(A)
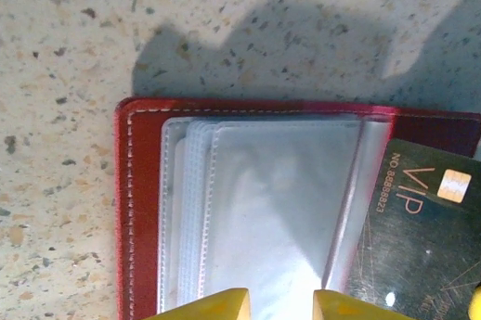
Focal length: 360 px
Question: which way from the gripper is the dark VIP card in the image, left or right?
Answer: right

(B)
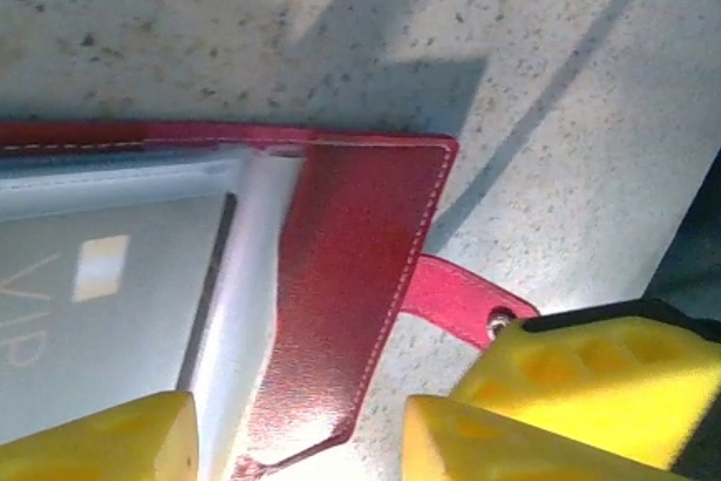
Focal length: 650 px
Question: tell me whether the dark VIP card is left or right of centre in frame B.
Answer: left

